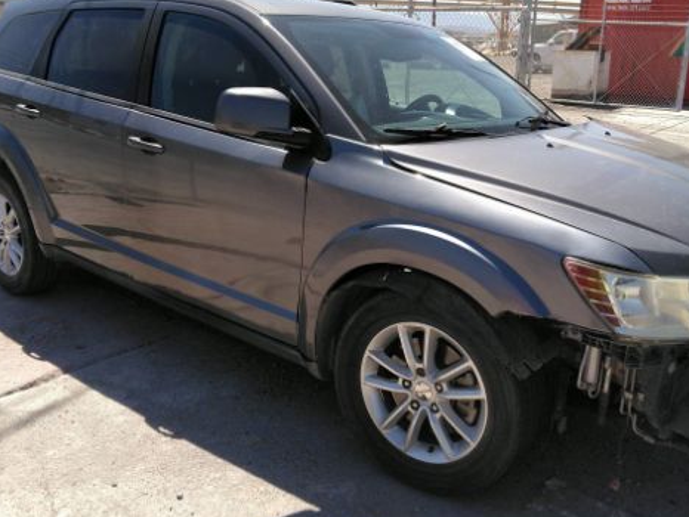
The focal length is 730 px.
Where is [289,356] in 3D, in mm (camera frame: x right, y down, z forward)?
(-231, 412, 3107)

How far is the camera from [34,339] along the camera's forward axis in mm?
4146

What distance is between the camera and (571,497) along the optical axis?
275 cm

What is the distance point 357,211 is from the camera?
106 inches

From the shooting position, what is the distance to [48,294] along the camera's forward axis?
4718mm

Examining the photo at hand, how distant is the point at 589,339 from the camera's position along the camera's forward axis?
7.44 feet

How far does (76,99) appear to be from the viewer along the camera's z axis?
3.91m

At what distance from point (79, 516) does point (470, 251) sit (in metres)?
1.69

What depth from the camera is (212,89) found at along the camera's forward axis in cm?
334

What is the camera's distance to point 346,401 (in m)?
2.92

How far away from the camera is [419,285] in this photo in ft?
8.40

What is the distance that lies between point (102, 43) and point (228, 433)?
2154 millimetres

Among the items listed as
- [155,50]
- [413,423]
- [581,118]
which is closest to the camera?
[413,423]

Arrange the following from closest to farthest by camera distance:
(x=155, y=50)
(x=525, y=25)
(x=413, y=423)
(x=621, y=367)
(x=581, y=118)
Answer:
(x=621, y=367) < (x=413, y=423) < (x=155, y=50) < (x=581, y=118) < (x=525, y=25)

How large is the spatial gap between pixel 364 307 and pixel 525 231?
71cm

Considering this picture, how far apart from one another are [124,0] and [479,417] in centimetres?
279

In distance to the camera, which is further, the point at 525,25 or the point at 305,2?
the point at 525,25

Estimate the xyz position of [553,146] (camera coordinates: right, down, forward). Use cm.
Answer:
(89, -48, 304)

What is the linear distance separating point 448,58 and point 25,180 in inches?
98.5

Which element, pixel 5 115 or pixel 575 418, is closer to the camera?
pixel 575 418

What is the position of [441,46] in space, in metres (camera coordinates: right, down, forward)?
(0.52, -1.15, 3.87)

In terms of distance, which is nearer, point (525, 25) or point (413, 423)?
point (413, 423)

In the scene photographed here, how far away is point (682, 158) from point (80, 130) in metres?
2.97
